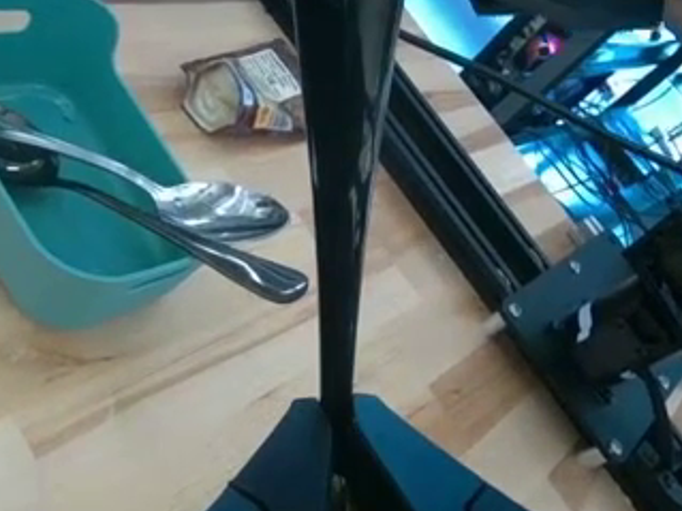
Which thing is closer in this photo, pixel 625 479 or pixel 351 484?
pixel 351 484

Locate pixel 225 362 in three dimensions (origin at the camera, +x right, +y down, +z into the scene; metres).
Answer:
(-0.058, 0.053, 0.338)

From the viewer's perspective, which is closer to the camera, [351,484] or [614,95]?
[351,484]

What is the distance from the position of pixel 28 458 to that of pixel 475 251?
0.328 m

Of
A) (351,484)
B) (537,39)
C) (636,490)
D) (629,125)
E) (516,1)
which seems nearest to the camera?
(351,484)

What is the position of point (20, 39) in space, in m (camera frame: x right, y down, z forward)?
(-0.155, -0.104, 0.330)

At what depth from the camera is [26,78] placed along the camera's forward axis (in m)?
0.348

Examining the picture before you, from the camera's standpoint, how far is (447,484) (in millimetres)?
74

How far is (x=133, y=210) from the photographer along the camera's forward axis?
0.978 ft

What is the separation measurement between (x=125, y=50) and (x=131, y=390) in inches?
8.90

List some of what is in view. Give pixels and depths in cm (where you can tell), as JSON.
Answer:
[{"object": "teal bin", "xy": [65, 244]}, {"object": "small food packet", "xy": [242, 90], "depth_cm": 40.9}]

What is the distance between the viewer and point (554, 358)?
465 mm

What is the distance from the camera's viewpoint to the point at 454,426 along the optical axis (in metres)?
0.407

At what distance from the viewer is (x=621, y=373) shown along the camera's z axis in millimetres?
461

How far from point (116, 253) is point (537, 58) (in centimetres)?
214.1

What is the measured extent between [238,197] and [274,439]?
22.0 cm

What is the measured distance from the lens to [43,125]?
13.72 inches

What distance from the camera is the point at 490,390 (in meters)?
0.444
